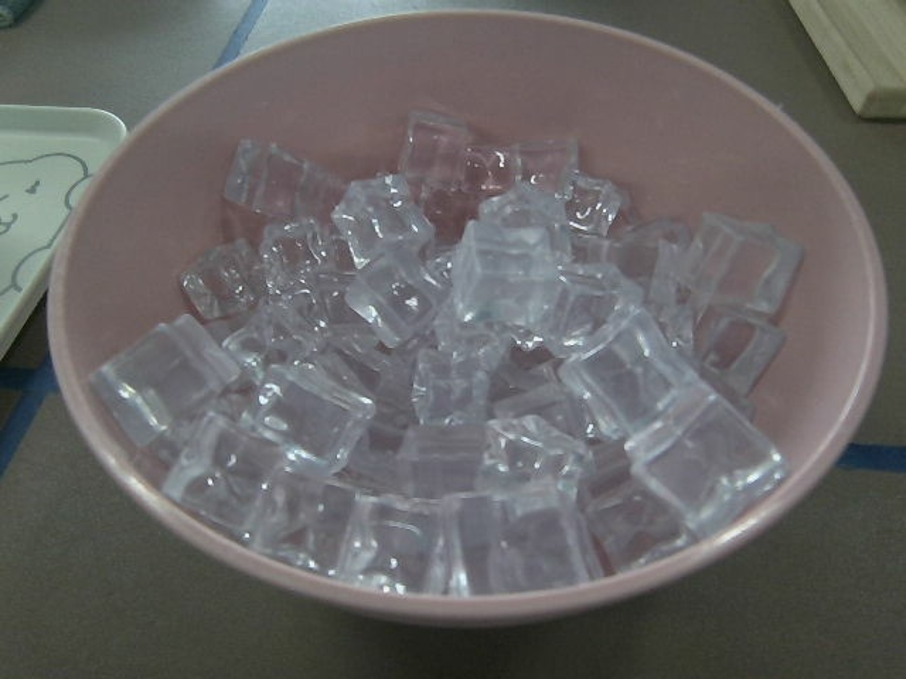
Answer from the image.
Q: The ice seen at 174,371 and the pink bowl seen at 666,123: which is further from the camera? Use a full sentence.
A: Comparing the pink bowl seen at 666,123 and the ice seen at 174,371, the more distant object is the pink bowl.
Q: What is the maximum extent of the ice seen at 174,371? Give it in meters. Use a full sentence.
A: Along its longest axis, the ice seen at 174,371 measures 0.030 m.
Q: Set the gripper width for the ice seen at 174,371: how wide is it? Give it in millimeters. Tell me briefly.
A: Width-wise, the ice seen at 174,371 comes in at 20 mm.
